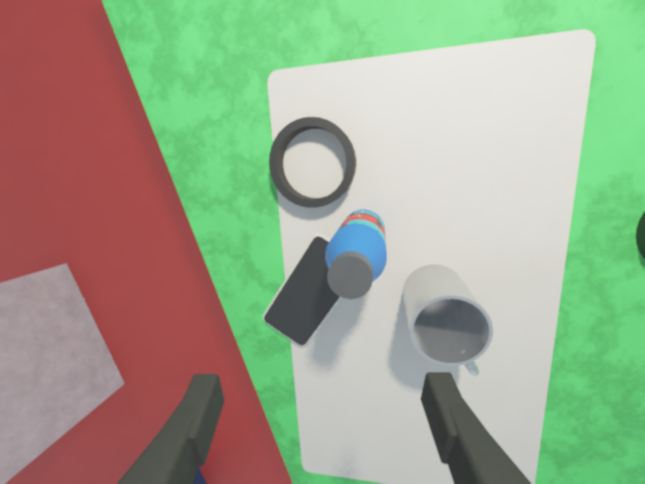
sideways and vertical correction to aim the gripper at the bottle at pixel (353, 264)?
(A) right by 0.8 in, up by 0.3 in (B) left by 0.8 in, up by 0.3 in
A
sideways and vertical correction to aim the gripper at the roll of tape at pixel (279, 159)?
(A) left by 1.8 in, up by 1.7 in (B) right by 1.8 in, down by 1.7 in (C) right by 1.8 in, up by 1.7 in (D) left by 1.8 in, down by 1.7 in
A
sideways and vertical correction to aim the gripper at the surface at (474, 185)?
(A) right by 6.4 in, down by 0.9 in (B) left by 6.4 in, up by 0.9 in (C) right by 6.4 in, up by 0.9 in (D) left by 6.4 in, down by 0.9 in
C
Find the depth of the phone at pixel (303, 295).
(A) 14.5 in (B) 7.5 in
A
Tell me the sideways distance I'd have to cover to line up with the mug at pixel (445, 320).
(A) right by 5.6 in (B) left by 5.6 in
A
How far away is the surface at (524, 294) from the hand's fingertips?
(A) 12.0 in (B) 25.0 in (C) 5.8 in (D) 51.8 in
A
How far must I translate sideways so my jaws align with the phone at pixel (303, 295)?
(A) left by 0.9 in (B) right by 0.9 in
A
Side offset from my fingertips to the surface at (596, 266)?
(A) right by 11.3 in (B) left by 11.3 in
A
